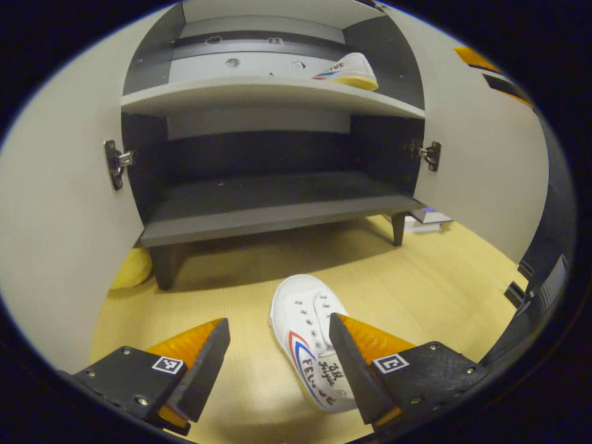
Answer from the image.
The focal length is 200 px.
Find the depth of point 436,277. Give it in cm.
Maybe 29.5 centimeters.
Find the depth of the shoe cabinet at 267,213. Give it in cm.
It's about 25.4 centimeters away.
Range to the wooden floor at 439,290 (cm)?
Somewhere near 26.7 centimeters.
